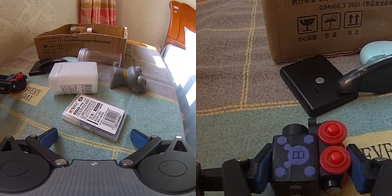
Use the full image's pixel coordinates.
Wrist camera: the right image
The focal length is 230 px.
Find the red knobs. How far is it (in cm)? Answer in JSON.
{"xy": [334, 158], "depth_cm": 12.5}
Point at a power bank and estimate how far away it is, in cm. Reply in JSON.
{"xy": [318, 85], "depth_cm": 20.7}
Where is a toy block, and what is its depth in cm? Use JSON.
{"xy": [295, 162], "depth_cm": 12.5}
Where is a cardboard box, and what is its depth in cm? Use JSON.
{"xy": [363, 11], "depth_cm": 22.0}
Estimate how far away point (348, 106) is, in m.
0.200
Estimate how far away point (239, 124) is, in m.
0.188
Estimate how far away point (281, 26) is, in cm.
21.1
